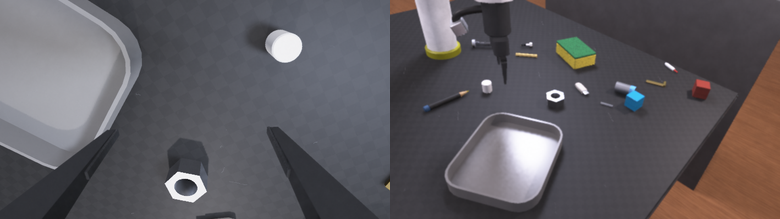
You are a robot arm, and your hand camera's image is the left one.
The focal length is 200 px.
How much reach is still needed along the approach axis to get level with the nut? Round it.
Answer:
8 cm
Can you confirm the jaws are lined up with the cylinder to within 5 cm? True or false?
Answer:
False
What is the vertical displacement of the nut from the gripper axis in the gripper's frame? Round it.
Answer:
Down: 13 cm
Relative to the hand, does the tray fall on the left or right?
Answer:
Left
